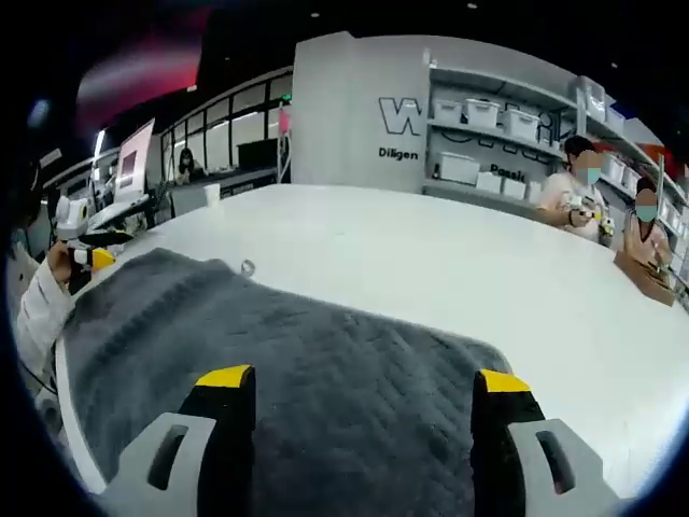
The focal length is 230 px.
Answer this for the image: the table at pixel (452, 259) closer to the camera than the towel at pixel (323, 377)? Yes or no?
No.
Tell me the distance from the viewpoint to the surface at (421, 125). (Unit: cm) No need to be exact.
213 centimeters.
From the camera, how far is the surface at (166, 253)? (Unit: cm) No need to be exact.
37 centimeters.
How far back is the surface at (188, 126) relative to the surface at (290, 352), as seen by the camera? (Unit: cm) No need to be exact.
354 centimeters.
In this picture, how far from the camera is the surface at (491, 111)? (Unit: cm) No need to be exact.
131 centimeters.
